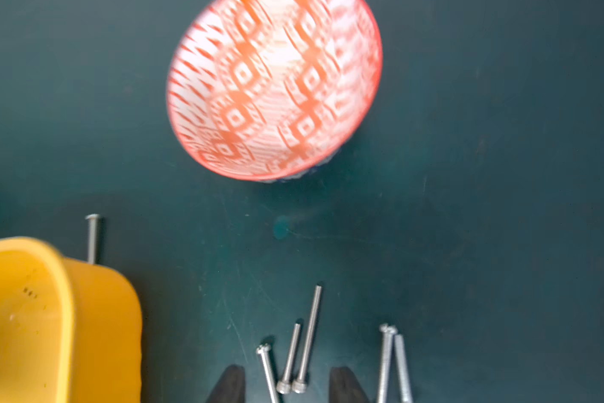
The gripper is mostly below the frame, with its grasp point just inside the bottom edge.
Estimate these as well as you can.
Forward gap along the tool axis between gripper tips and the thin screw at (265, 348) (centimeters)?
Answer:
~5.9 cm
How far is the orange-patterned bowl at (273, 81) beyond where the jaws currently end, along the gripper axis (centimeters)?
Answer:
~15.4 cm
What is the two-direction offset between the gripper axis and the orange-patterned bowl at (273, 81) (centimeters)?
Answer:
left: 0.5 cm, then up: 8.0 cm
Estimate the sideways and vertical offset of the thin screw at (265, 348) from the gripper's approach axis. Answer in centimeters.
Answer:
left: 0.9 cm, then down: 5.1 cm
